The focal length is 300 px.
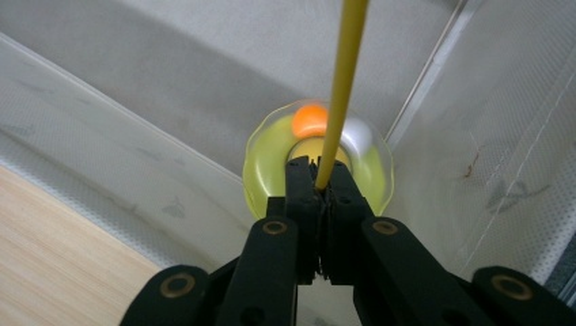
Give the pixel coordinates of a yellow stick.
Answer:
(343, 87)

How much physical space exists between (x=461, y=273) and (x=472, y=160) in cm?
5.4

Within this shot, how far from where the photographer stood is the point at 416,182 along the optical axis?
0.597ft

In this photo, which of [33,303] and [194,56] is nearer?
[194,56]

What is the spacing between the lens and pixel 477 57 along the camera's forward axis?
18.8 centimetres

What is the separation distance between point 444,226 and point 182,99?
0.24 meters

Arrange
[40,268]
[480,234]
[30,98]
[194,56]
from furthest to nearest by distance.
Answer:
[40,268]
[194,56]
[30,98]
[480,234]

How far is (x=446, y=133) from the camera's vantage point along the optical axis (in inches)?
6.89

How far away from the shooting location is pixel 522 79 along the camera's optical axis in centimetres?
12.5

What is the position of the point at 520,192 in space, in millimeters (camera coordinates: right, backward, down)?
(76, -95, 10)

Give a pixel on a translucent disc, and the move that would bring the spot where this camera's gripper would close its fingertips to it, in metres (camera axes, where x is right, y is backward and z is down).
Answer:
[272,169], offset (-0.017, -0.047, -0.003)

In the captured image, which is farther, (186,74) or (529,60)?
(186,74)

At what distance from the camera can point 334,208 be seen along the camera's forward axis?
0.08 metres

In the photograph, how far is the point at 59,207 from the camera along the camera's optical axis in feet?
1.00

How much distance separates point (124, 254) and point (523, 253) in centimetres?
32.5

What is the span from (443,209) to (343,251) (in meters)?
0.08

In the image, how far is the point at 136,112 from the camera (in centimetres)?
28.4

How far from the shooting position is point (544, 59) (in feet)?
0.39

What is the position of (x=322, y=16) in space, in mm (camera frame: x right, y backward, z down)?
(32, -266, -132)
